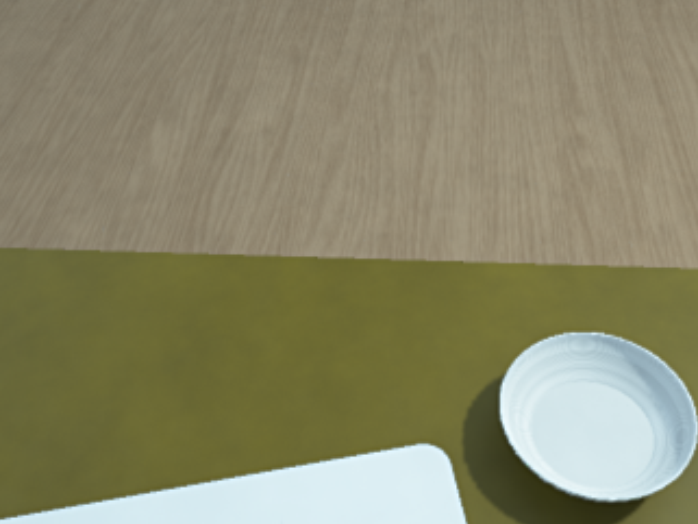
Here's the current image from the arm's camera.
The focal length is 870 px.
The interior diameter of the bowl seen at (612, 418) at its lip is 11 cm.
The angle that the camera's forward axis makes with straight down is 44 deg.
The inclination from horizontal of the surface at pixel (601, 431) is 0 deg.
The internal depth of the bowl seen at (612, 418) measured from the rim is 2 cm.
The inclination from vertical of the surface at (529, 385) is 45 deg.
